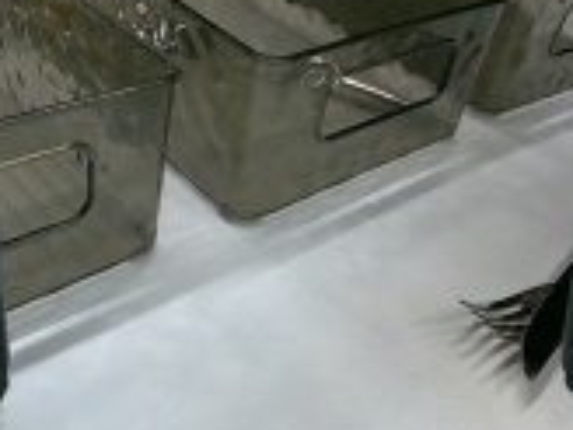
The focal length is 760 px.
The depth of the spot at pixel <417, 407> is 25.3 cm.
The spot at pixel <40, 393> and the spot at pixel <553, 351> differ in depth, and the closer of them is the spot at pixel <40, 393>.
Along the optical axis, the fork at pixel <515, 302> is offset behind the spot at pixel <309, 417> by 5.9 cm.
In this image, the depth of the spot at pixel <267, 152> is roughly 29.2 cm.
